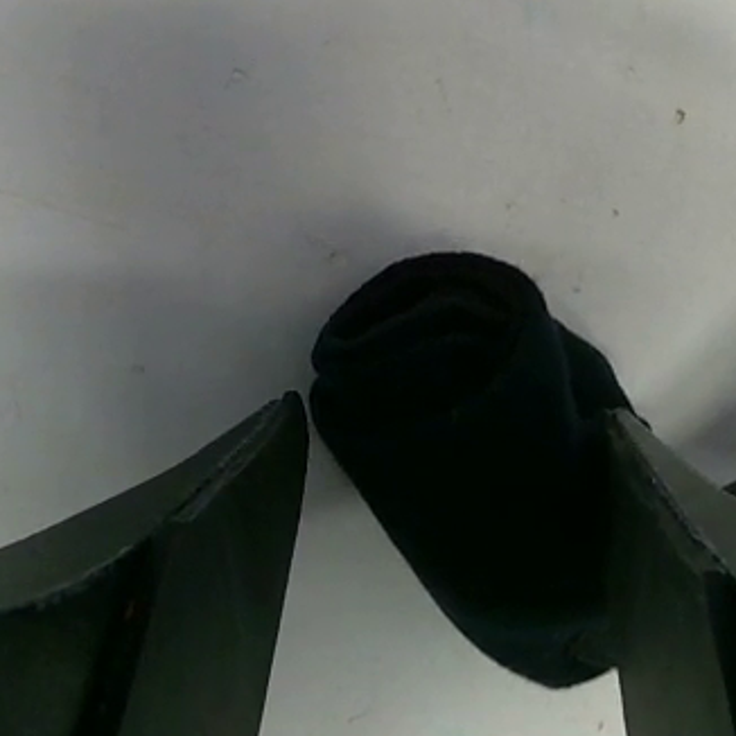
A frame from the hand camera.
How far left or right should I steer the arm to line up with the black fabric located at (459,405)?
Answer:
right 2 mm
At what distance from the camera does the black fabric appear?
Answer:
143 mm
